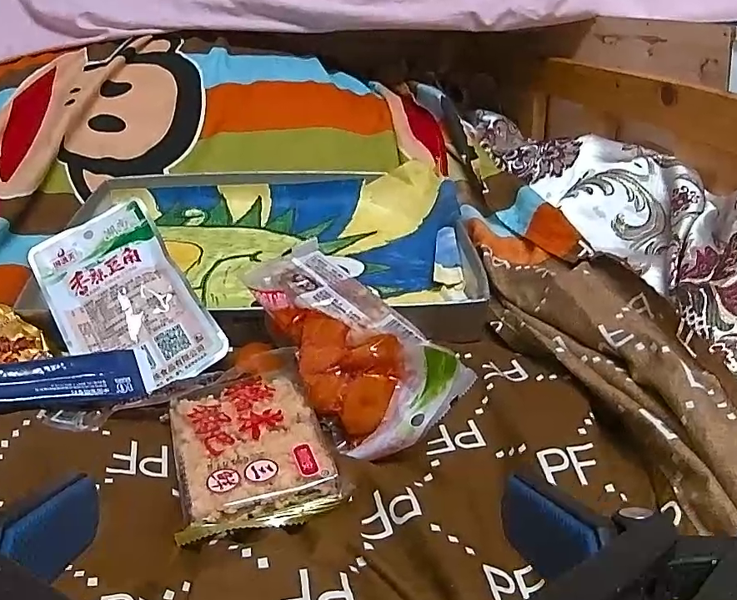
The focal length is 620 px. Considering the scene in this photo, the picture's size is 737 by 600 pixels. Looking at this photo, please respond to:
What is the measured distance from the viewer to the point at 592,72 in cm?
71.7

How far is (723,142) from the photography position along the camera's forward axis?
1.676 feet

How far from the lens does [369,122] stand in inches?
29.38

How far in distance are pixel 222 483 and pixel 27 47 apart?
0.83 meters

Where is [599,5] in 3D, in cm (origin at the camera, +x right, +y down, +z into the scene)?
(32.0, -39.5, 73.5)

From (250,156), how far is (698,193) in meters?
0.47

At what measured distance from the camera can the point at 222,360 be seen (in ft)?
1.29

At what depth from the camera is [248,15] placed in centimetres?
79.3

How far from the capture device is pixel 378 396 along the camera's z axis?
12.95 inches

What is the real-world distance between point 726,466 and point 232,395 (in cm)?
25.7

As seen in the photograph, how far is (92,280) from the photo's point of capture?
41.0 centimetres

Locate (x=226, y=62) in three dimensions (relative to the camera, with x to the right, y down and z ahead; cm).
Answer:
(-18.1, -31.6, 76.8)

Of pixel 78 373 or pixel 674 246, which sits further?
pixel 674 246

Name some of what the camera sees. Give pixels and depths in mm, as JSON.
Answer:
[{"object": "metal tray", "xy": [473, 311], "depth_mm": 430}, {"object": "small gold packet", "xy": [2, 340], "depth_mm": 379}, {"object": "white pouch", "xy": [127, 294], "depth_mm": 408}, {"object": "rice cracker pack", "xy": [256, 449], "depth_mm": 296}]

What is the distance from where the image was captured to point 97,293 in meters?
0.41

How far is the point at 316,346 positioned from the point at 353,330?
0.075ft

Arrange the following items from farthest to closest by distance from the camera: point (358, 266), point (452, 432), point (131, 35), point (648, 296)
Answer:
1. point (131, 35)
2. point (358, 266)
3. point (648, 296)
4. point (452, 432)

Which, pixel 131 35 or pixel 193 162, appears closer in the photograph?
pixel 193 162
